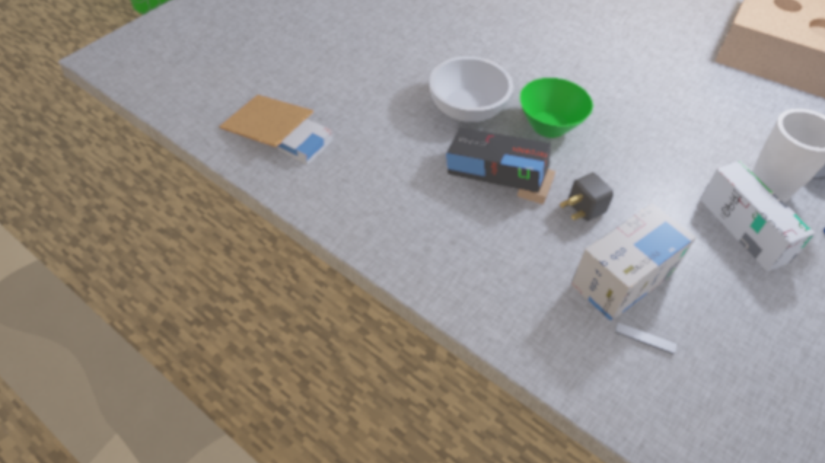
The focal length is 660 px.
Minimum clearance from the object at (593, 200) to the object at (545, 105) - 7.5 centimetres
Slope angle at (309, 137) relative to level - 1 degree
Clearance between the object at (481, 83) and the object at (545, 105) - 1.1 centimetres
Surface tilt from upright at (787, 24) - 90 degrees
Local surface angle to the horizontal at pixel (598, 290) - 90 degrees
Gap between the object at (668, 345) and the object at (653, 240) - 0.6 centimetres
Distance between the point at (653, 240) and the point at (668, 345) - 10.8 centimetres
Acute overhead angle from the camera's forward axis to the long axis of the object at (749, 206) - 27 degrees
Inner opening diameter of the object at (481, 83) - 10.1 centimetres
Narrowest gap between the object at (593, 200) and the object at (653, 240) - 4.3 centimetres
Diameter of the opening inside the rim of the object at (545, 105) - 9.2 centimetres
